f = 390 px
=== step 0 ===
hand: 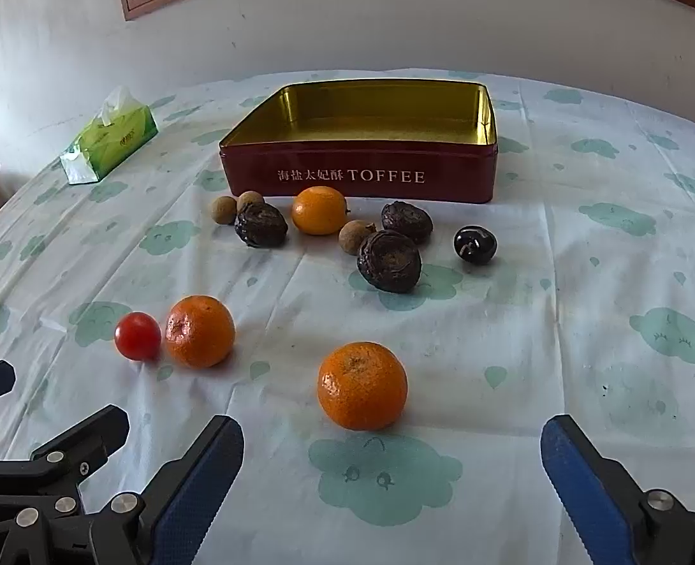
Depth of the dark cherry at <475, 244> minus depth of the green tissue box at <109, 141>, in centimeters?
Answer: Close to -21.2 cm.
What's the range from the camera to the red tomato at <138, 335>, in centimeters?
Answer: Estimated at 21.5 cm.
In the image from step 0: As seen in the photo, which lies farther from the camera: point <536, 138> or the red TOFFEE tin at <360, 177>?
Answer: point <536, 138>
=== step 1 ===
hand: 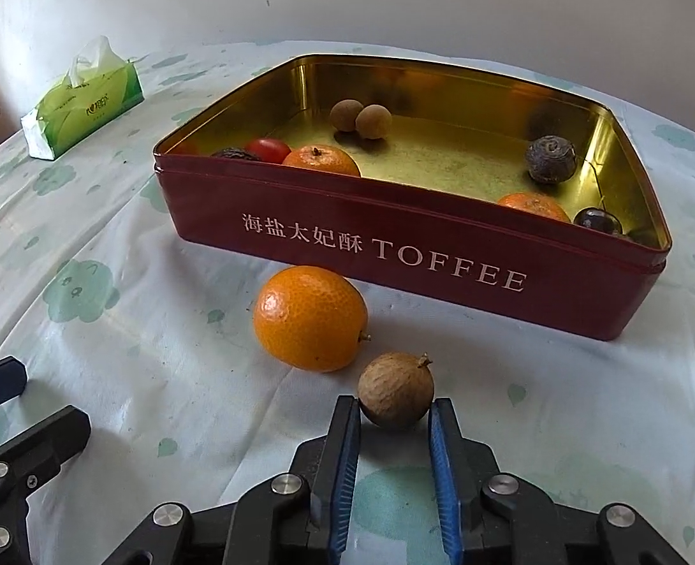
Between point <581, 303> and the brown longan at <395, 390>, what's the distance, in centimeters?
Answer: About 8.4 cm.
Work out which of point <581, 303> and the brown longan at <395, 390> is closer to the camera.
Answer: The brown longan at <395, 390>.
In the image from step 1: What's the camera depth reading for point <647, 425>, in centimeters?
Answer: 11.1 cm from the camera.
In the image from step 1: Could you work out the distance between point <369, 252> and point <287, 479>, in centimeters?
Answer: Roughly 10.0 cm in a straight line.
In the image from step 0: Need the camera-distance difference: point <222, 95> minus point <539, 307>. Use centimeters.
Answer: The gap is 40.8 cm.
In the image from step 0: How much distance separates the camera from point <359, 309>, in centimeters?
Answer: The camera is 23.4 cm from point <359, 309>.
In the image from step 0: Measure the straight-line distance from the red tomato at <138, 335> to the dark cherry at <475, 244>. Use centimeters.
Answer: Somewhere around 21.7 cm.
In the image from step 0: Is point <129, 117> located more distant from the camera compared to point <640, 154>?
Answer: Yes.
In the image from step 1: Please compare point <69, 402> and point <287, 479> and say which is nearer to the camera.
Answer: Point <287, 479> is closer to the camera.
